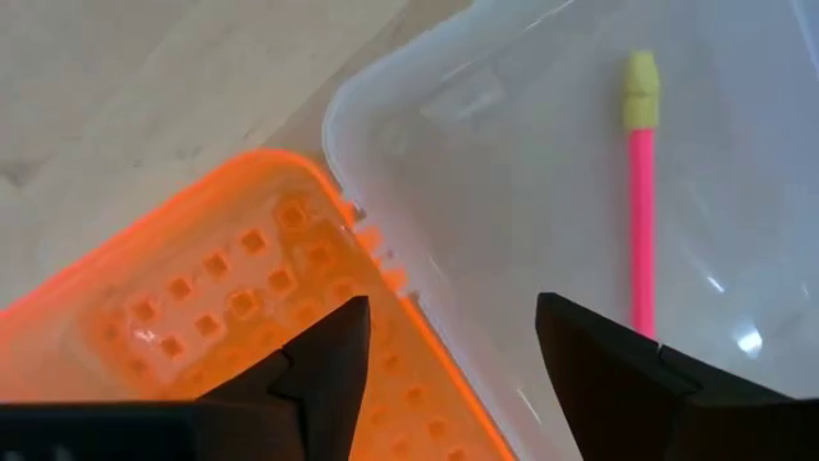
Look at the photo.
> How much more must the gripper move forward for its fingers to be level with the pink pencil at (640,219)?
Around 0.048 metres
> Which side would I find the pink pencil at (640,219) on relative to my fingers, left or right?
Right
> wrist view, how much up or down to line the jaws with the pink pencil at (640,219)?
0.009 metres up
